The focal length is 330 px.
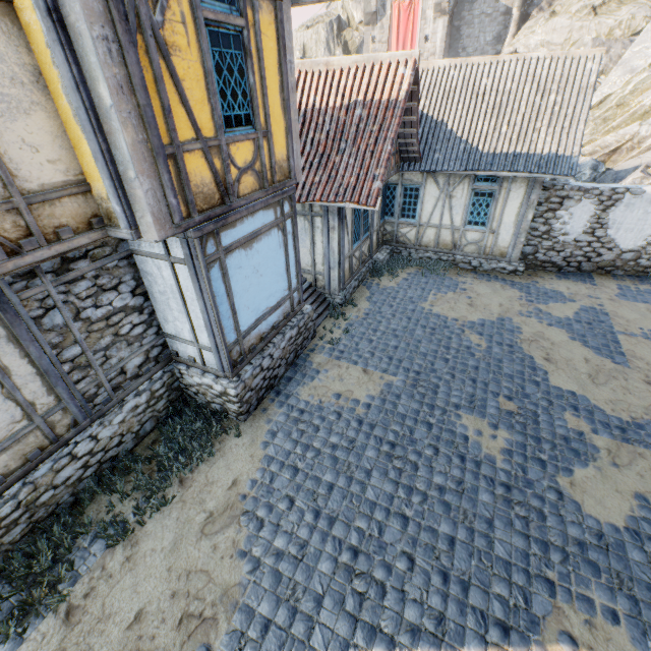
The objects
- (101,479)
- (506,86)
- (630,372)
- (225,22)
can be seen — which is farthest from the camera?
(506,86)

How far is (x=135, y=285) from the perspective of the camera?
19.3 feet

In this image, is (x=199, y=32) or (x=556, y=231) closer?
(x=199, y=32)

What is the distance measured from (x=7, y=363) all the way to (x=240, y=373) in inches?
135

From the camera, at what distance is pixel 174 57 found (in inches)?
160

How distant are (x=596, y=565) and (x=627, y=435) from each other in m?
2.90

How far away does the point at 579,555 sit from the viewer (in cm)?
471

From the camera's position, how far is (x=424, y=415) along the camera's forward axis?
269 inches

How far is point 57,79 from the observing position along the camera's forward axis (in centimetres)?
360

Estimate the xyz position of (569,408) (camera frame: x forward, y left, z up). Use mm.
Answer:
(6879, -5148, -1752)

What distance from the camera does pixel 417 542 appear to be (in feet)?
16.1

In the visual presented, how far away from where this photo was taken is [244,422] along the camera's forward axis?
6.83m

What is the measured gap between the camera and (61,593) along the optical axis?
4.46m

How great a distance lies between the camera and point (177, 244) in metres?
5.06

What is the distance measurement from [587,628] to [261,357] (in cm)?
631

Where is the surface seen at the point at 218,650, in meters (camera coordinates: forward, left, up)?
(4.01, 1.32, -4.00)

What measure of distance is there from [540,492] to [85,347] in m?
7.89

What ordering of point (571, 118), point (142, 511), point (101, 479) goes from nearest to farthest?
point (142, 511)
point (101, 479)
point (571, 118)

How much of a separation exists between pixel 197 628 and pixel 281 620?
1070mm

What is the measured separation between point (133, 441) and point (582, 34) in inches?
1727

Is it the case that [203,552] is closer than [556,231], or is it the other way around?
[203,552]

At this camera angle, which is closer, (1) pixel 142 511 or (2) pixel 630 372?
(1) pixel 142 511

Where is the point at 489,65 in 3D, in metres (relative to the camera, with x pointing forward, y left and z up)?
(10.73, -5.41, 8.56)
